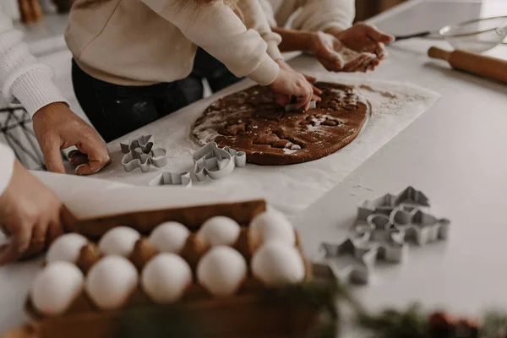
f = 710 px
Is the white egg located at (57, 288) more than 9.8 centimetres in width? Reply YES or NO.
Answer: NO
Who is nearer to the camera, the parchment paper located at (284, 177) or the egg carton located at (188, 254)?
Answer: The egg carton
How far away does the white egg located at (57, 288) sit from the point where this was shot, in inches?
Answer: 24.0 inches
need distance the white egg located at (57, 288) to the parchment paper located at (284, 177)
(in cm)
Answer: 34.3 centimetres
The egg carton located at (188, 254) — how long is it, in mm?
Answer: 247 millimetres
